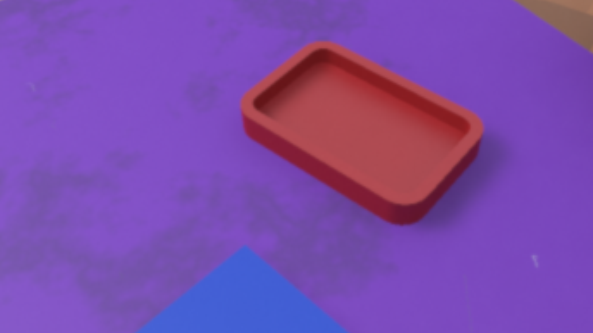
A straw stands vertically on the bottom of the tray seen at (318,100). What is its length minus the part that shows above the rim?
0.8 cm
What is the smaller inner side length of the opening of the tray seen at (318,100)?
4.9 cm
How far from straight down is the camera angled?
41 degrees
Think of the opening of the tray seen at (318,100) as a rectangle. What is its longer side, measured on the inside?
8.0 cm
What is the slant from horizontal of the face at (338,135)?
0 degrees
